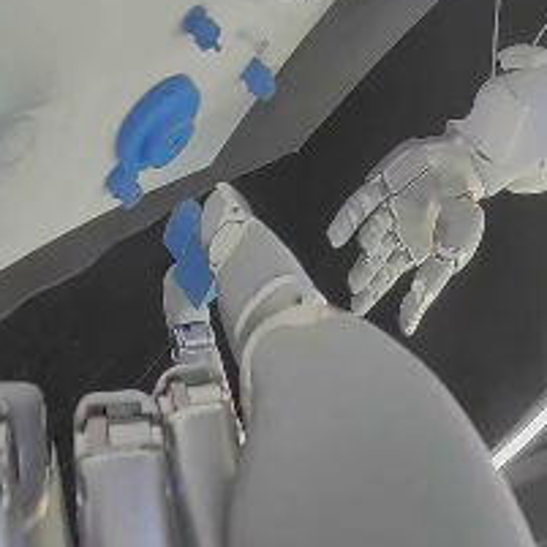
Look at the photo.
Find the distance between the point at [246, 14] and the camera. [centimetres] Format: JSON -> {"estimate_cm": 21.5}
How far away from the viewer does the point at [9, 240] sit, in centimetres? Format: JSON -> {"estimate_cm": 18.2}
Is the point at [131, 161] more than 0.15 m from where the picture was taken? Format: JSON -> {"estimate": true}
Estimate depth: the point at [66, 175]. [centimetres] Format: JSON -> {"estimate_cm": 19.1}
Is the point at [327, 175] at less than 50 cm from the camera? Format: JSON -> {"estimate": false}
